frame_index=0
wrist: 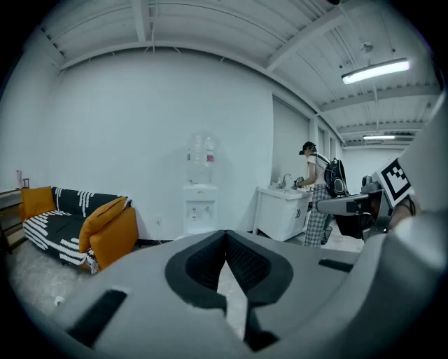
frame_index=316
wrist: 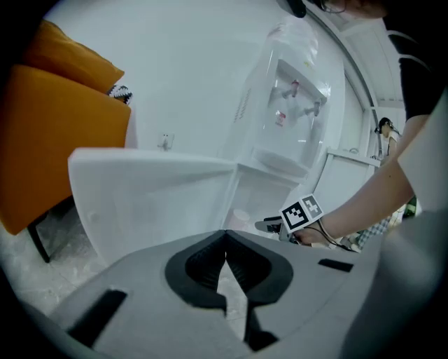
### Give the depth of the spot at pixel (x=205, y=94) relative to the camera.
0.49 m.

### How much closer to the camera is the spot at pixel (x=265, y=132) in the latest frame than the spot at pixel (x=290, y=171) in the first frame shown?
1.67 m.

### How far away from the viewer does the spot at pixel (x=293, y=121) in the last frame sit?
0.28 m.

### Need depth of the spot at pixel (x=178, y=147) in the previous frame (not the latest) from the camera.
1.10 m.

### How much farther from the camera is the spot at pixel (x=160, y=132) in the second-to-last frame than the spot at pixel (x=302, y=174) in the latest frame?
0.71 m.

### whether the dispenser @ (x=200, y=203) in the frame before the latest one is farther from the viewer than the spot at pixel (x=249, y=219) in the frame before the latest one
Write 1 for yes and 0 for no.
0

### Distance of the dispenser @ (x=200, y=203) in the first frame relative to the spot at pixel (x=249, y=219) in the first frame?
0.98 m.

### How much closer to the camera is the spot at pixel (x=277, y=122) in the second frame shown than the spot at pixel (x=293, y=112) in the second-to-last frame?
1.69 m.

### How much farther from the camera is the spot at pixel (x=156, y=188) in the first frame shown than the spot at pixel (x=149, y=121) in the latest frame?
0.57 m.

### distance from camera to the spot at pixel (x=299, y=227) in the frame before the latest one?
1.34 m.

